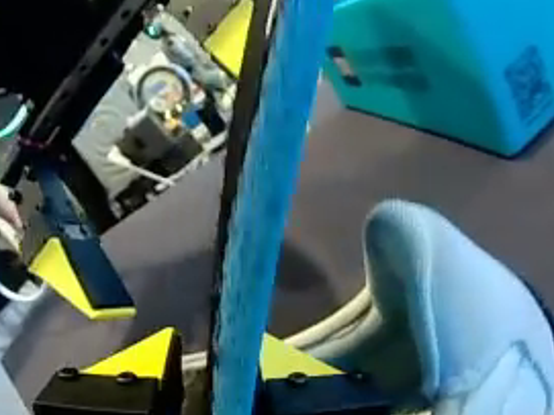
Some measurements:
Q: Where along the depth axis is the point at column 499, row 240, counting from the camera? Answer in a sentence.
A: The distance from the camera to the point at column 499, row 240 is 232 millimeters.
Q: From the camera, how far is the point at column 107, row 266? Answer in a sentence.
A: The point at column 107, row 266 lies at roughly 154 millimeters from the camera.
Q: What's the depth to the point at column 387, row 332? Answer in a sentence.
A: The distance from the camera to the point at column 387, row 332 comes out to 119 millimeters.
